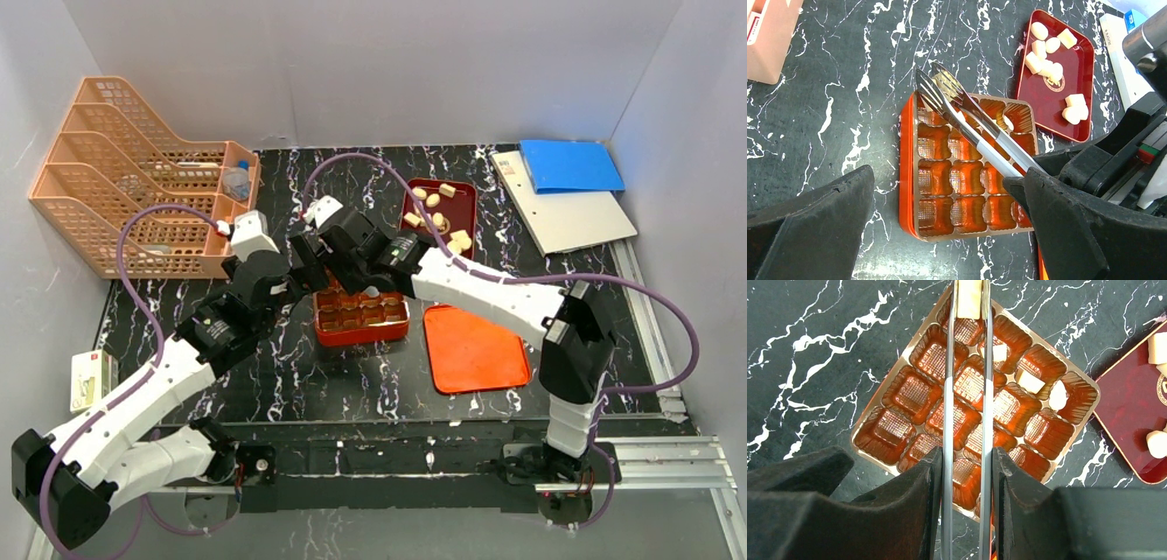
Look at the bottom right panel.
Distance from the claw tips to the orange-red compartmented box seen at (x=893, y=428) is estimated at 15 centimetres.
From the end effector fingertips to the dark red tray seen at (x=1141, y=414) it is 29 centimetres.
